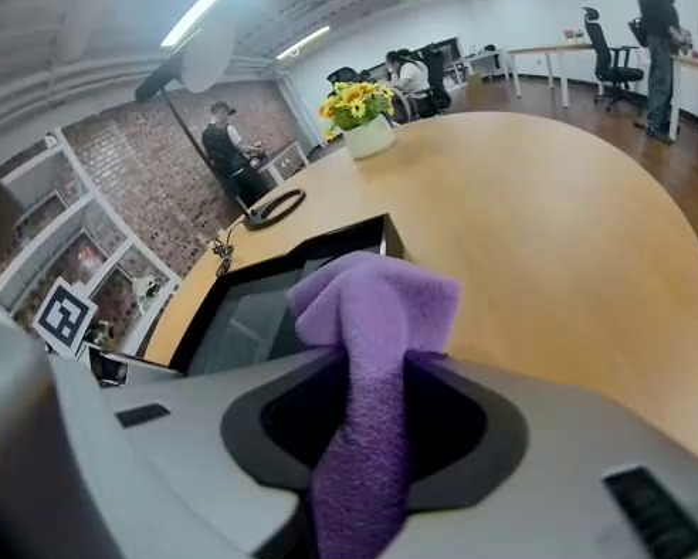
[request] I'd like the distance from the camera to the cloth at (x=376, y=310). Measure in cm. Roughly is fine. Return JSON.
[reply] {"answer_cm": 10}
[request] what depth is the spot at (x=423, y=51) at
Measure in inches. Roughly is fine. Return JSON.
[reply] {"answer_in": 61}
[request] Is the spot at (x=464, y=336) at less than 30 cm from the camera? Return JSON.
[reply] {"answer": true}
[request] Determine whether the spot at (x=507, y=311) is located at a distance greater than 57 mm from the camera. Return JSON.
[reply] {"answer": true}
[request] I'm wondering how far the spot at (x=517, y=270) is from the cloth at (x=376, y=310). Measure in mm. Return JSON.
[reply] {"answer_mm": 118}
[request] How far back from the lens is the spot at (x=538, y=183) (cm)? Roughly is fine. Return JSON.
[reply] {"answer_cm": 16}
